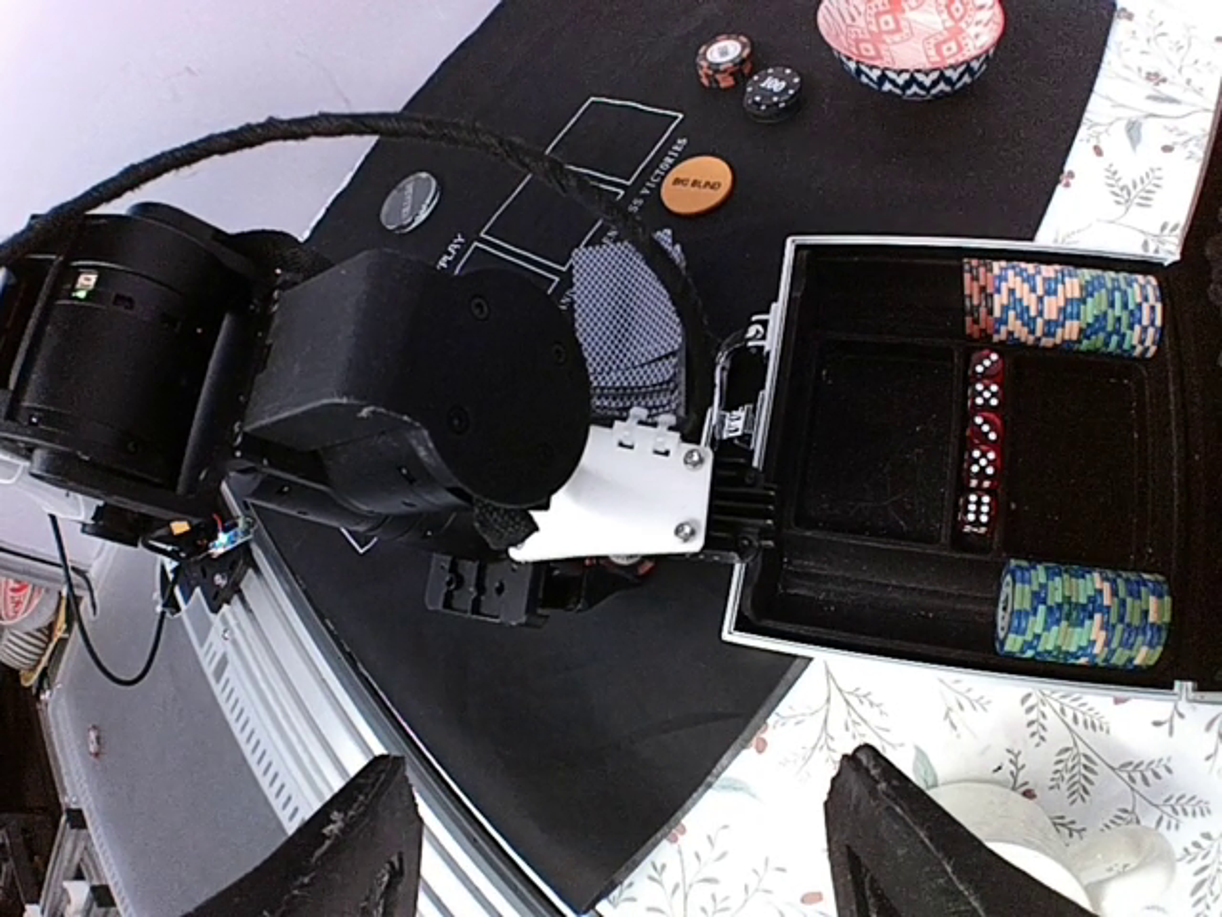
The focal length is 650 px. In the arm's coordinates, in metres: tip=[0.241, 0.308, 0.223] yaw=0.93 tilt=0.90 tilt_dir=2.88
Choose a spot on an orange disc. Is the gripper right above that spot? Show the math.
Orange disc: at (697, 186)
Going straight down, the gripper lands at: (819, 720)
Error right in the image ≈ -0.031 m
Error up in the image ≈ 0.319 m
Image right, in the arm's axes = (cos(yaw), sin(yaw)) = (cos(0.93), sin(0.93)) = (0.598, 0.802)
Image up, in the arm's axes = (-sin(yaw), cos(yaw)) = (-0.802, 0.598)
Move = error right · image right + error up · image up = -0.031 · (0.598, 0.802) + 0.319 · (-0.802, 0.598) = (-0.274, 0.166) m
Target = tip + move = (0.241, 0.308) + (-0.274, 0.166) = (-0.033, 0.474) m
Length of the move = √((-0.274)² + 0.166²) = 0.320 m
Lined up (within 0.02 m)? 0.320 ≥ 0.02, so no
